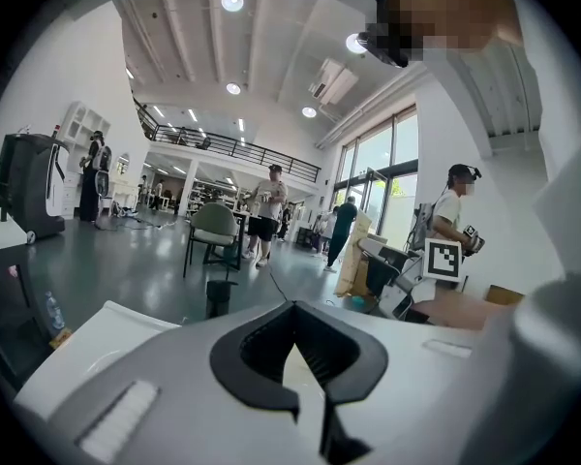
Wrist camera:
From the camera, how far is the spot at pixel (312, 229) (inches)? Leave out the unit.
221.5
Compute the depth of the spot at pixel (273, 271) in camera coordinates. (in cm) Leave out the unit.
218.8
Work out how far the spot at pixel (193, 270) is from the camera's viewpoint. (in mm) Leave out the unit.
1468
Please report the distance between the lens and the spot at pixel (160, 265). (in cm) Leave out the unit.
129.2
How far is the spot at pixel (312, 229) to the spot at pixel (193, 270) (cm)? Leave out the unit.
462.3
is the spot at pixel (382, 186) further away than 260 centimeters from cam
Yes
